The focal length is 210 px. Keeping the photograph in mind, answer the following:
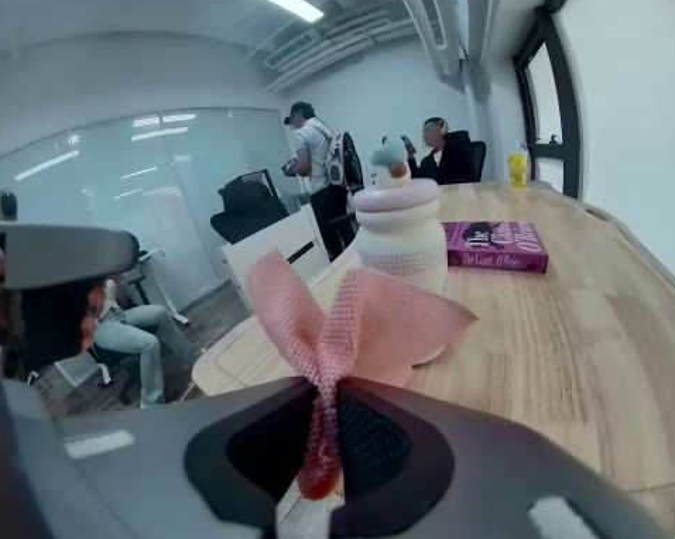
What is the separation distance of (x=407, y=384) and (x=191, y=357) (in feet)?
5.360

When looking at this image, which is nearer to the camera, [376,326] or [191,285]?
[376,326]

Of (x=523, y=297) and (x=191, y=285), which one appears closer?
(x=523, y=297)

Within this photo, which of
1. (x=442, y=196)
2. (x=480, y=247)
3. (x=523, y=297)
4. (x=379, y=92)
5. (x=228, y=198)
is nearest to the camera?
(x=523, y=297)

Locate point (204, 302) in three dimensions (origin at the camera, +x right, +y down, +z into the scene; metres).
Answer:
(-1.597, 0.400, 2.262)

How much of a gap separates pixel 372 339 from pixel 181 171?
306.8cm

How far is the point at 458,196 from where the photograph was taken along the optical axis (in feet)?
2.685

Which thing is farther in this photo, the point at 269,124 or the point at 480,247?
the point at 269,124

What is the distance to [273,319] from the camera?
111 millimetres

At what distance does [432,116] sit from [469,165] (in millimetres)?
1787

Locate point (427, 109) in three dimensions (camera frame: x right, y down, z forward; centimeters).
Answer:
(129.9, -227.7, 249.6)

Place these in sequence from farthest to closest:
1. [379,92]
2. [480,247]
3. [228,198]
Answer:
[379,92] → [228,198] → [480,247]

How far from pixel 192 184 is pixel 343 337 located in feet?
10.009

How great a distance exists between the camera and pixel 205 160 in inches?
93.26

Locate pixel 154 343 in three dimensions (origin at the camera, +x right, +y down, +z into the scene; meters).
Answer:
(-1.050, 0.430, 0.946)

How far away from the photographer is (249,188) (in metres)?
1.161

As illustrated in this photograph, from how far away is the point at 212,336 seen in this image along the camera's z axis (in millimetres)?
1593

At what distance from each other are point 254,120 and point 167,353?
355.4 cm

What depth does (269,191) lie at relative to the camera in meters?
1.264

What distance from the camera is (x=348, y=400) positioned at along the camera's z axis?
0.085 metres

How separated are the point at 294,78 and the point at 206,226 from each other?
9.500 ft

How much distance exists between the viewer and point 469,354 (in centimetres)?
19.0

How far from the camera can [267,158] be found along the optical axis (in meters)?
3.269
